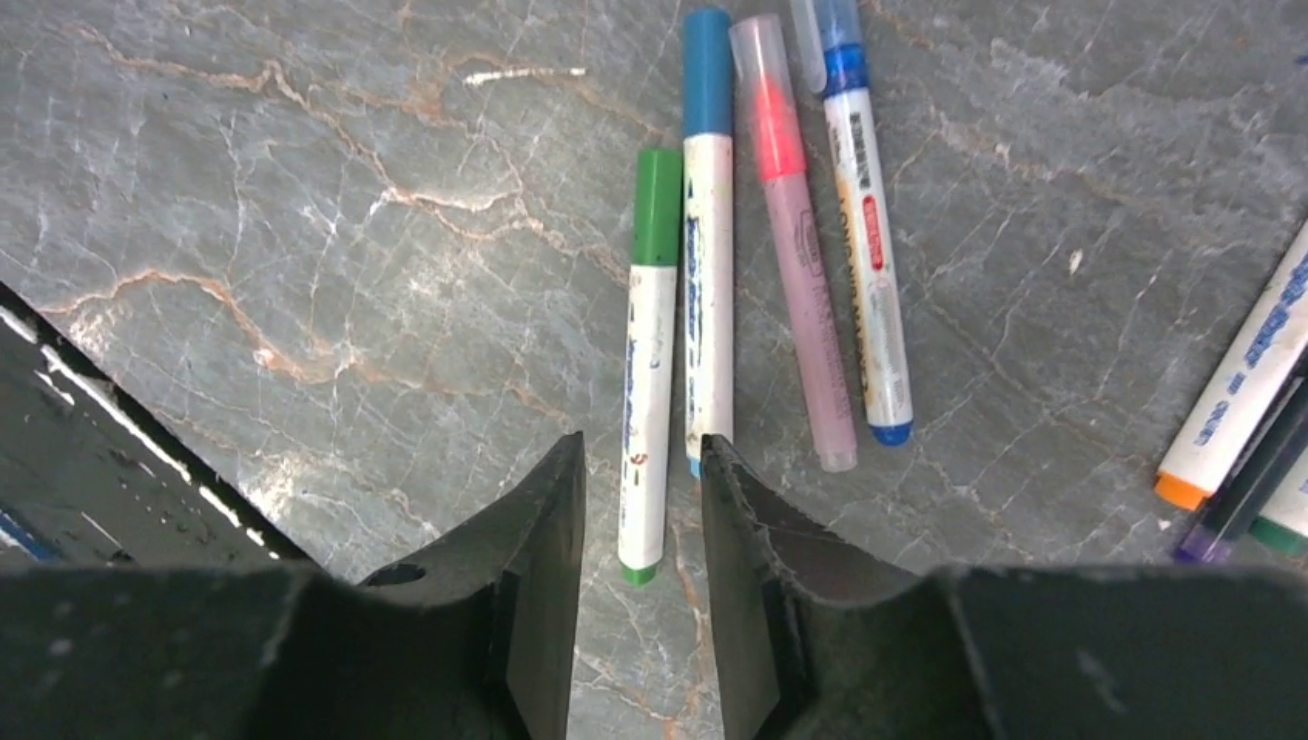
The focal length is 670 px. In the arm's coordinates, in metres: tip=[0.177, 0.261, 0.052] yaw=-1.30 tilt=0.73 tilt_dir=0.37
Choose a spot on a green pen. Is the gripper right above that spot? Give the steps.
Green pen: at (651, 309)
Spot straight below the gripper: (657, 410)
Offset right in the picture ≈ -0.001 m
Offset up in the picture ≈ 0.028 m
Picture right, in the arm's axes = (cos(yaw), sin(yaw)) = (cos(-1.30), sin(-1.30)) = (0.267, -0.964)
Picture up, in the arm's axes = (-sin(yaw), cos(yaw)) = (0.964, 0.267)
Move = offset right * picture right + offset up * picture up = -0.001 * (0.267, -0.964) + 0.028 * (0.964, 0.267) = (0.027, 0.008) m
Goal = tip + move = (0.177, 0.261) + (0.027, 0.008) = (0.204, 0.269) m
Distance to move = sqrt(0.027^2 + 0.008^2) = 0.028 m
Lined up (within 0.02 m)? 0.028 >= 0.02, so no
